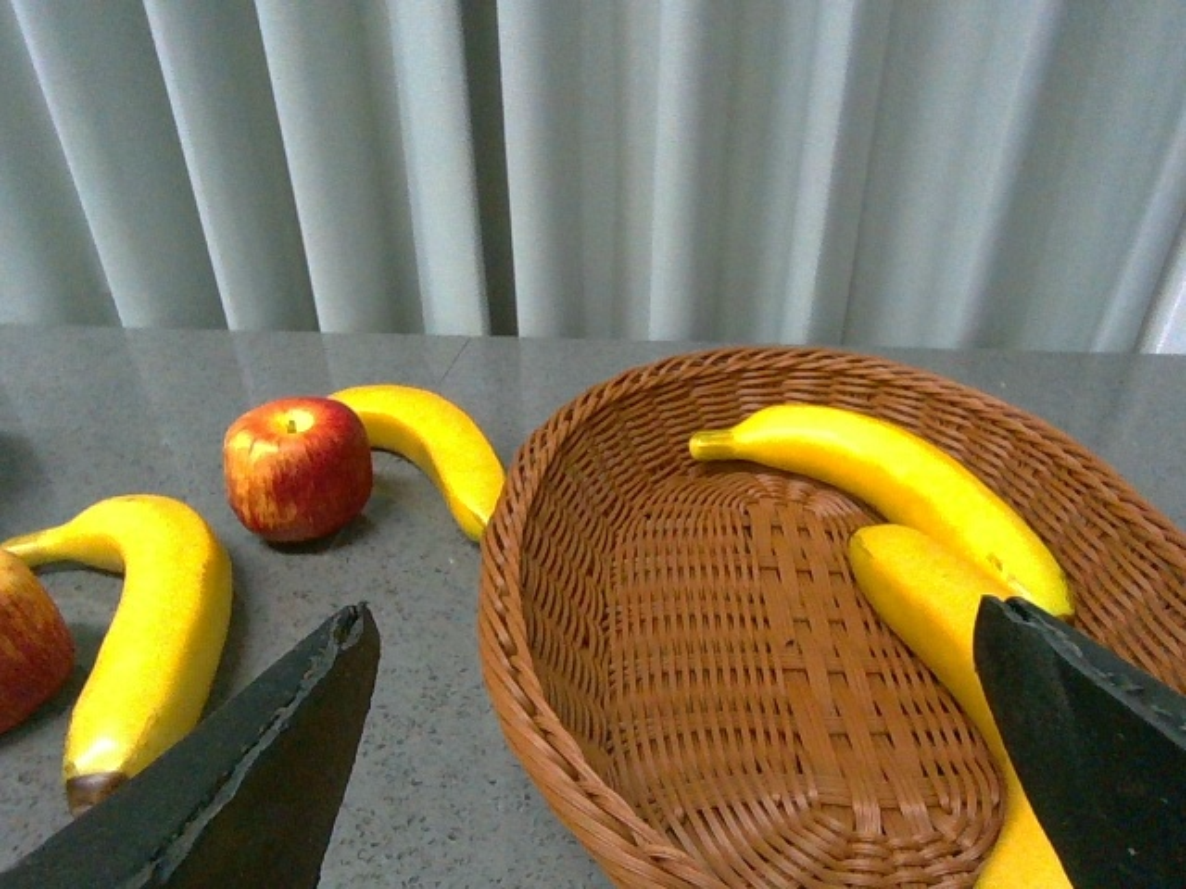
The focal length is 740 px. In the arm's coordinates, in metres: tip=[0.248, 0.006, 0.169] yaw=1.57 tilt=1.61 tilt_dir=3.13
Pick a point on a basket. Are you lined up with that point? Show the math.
Basket: pixel (718, 717)
Going straight down, the gripper lands: below the picture
Offset right in the picture ≈ 0.033 m
Offset up in the picture ≈ 0.116 m
Picture right, in the arm's axes = (cos(yaw), sin(yaw)) = (cos(1.57), sin(1.57)) = (0.001, 1.000)
Picture up, in the arm's axes = (-sin(yaw), cos(yaw)) = (-1.000, 0.001)
Move = offset right × picture right + offset up × picture up = 0.033 × (0.001, 1.000) + 0.116 × (-1.000, 0.001) = (-0.116, 0.033) m
Goal = tip + move = (0.248, 0.006) + (-0.116, 0.033) = (0.132, 0.039) m
Length of the move = √((-0.116)² + 0.033²) = 0.121 m
Lined up (within 0.02 m)? 0.121 ≥ 0.02, so no
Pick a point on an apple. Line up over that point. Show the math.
Apple: pixel (299, 471)
Going straight down, the gripper lands: below the picture
Offset right in the picture ≈ -0.151 m
Offset up in the picture ≈ 0.229 m
Picture right, in the arm's axes = (cos(yaw), sin(yaw)) = (cos(1.57), sin(1.57)) = (0.001, 1.000)
Picture up, in the arm's axes = (-sin(yaw), cos(yaw)) = (-1.000, 0.001)
Move = offset right × picture right + offset up × picture up = -0.151 × (0.001, 1.000) + 0.229 × (-1.000, 0.001) = (-0.229, -0.151) m
Goal = tip + move = (0.248, 0.006) + (-0.229, -0.151) = (0.019, -0.145) m
Length of the move = √((-0.229)² + (-0.151)²) = 0.274 m
Already lined up (within 0.02 m)? 0.274 ≥ 0.02, so no
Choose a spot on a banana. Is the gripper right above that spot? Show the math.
Banana: pixel (414, 425)
Going straight down, the gripper lands: below the picture
Offset right in the picture ≈ -0.113 m
Offset up in the picture ≈ 0.301 m
Picture right, in the arm's axes = (cos(yaw), sin(yaw)) = (cos(1.57), sin(1.57)) = (0.001, 1.000)
Picture up, in the arm's axes = (-sin(yaw), cos(yaw)) = (-1.000, 0.001)
Move = offset right × picture right + offset up × picture up = -0.113 × (0.001, 1.000) + 0.301 × (-1.000, 0.001) = (-0.301, -0.113) m
Goal = tip + move = (0.248, 0.006) + (-0.301, -0.113) = (-0.053, -0.107) m
Length of the move = √((-0.301)² + (-0.113)²) = 0.322 m
Lined up (within 0.02 m)? 0.322 ≥ 0.02, so no
